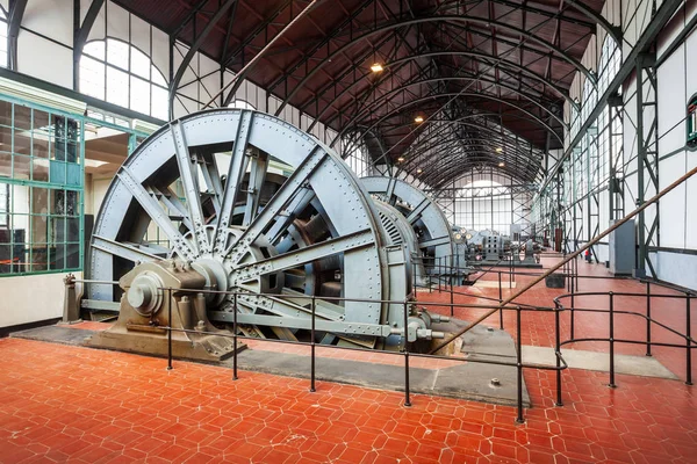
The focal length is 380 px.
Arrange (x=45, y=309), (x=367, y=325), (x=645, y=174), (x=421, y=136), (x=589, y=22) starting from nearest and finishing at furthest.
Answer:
(x=367, y=325), (x=45, y=309), (x=645, y=174), (x=589, y=22), (x=421, y=136)

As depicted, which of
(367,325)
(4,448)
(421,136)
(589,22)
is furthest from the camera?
(421,136)

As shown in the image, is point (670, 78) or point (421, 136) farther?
point (421, 136)

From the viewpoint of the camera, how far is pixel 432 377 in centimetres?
363

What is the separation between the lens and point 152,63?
11945mm

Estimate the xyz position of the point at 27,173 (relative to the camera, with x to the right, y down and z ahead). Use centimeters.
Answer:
(-521, -95, 614)

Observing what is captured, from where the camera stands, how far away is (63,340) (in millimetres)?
5102

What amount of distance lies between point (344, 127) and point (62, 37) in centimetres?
1617

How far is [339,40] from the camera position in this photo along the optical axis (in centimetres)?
1698

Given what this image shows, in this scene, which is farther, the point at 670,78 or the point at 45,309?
the point at 670,78

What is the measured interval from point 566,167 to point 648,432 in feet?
89.8

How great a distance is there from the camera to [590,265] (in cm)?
1712

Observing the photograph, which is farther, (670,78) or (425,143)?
(425,143)

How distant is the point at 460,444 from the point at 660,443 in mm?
1343

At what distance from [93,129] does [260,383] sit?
764 cm

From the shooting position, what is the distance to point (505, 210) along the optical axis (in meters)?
50.4

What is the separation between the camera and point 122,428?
2.85 meters

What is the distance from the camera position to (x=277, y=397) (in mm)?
3334

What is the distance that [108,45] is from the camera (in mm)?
10562

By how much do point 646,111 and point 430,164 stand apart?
99.1 feet

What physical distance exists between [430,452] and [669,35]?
12357 millimetres

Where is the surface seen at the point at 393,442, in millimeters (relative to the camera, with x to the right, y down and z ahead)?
(307, 1446, 2596)

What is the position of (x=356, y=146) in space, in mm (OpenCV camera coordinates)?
(530, -5994, 26578)
